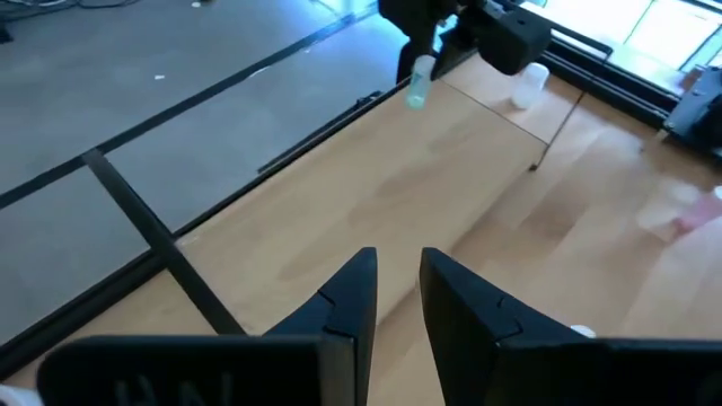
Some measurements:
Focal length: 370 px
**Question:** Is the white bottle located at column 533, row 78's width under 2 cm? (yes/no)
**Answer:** no

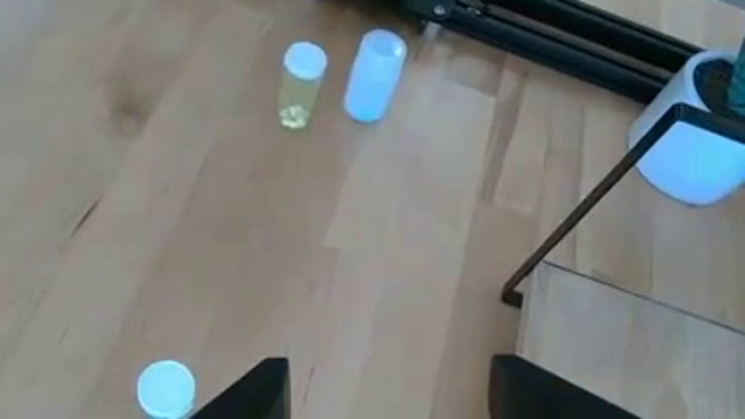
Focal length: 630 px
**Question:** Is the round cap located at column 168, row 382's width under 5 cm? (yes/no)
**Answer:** yes

